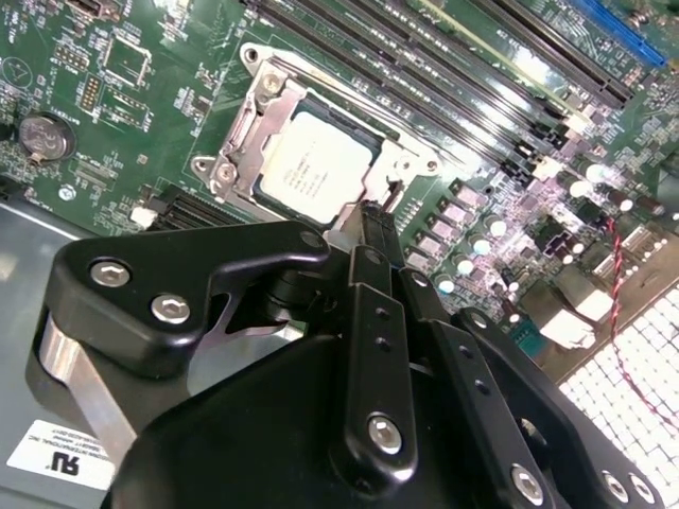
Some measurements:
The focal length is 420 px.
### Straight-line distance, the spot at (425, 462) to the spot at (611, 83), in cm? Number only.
17.7

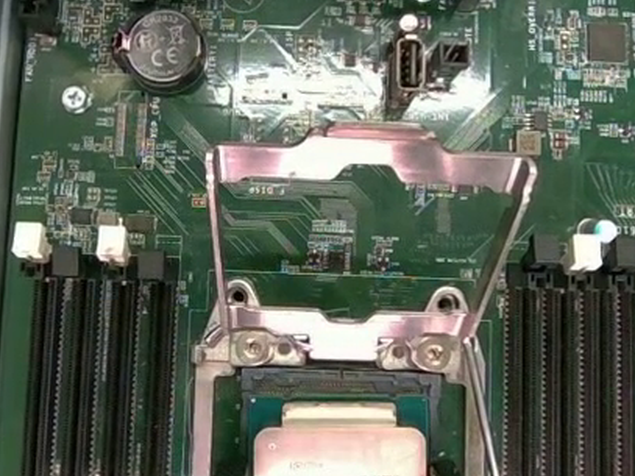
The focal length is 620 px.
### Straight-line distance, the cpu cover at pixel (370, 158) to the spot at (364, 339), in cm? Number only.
5.9

